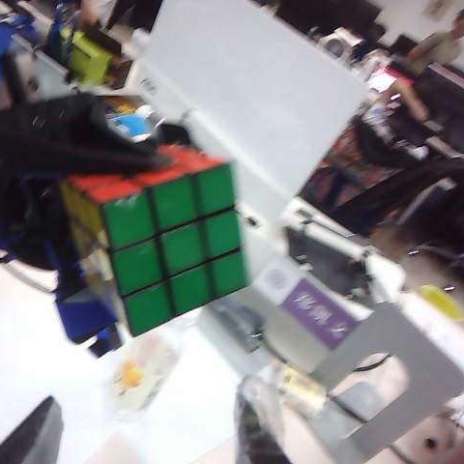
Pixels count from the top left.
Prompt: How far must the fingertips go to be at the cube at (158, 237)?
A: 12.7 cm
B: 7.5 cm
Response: B

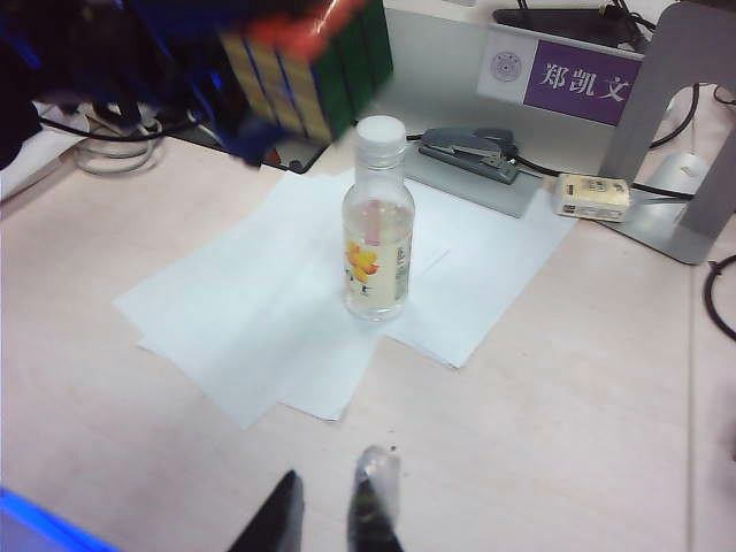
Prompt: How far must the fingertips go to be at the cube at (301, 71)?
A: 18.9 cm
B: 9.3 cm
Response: A

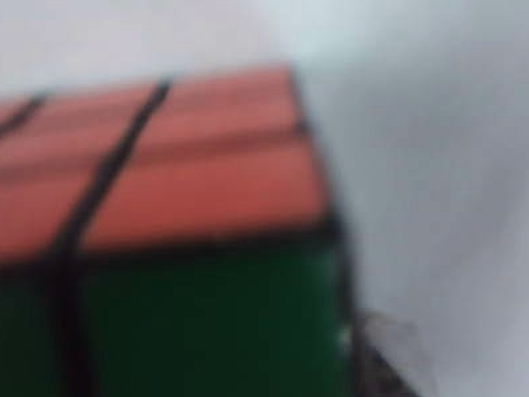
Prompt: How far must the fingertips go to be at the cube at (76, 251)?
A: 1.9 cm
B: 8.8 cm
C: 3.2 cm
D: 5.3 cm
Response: D

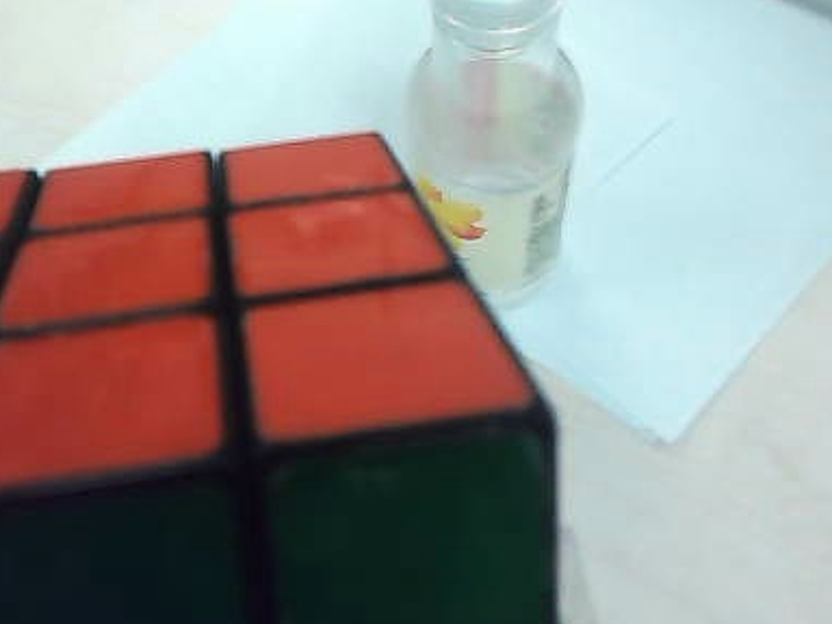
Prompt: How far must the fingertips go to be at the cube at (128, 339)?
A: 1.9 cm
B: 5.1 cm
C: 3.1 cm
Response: C

